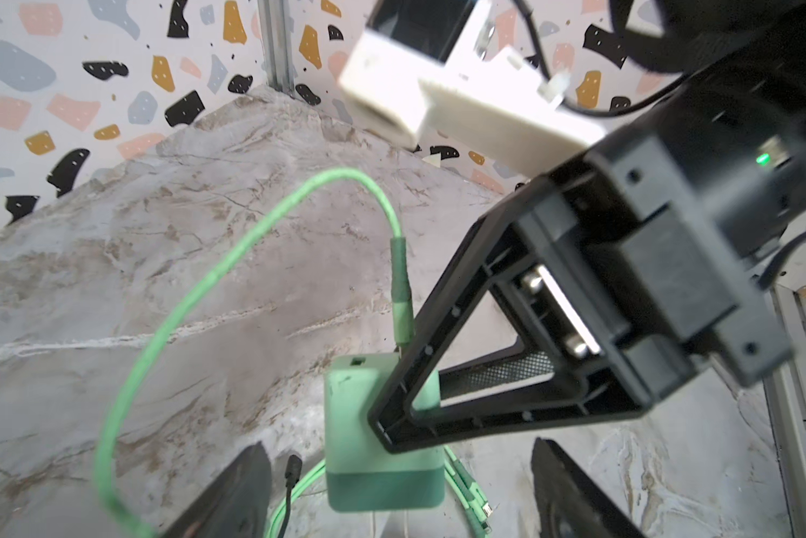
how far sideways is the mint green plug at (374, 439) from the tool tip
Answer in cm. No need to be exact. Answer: Approximately 1 cm to the left.
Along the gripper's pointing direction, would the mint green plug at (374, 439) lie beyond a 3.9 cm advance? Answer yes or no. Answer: No
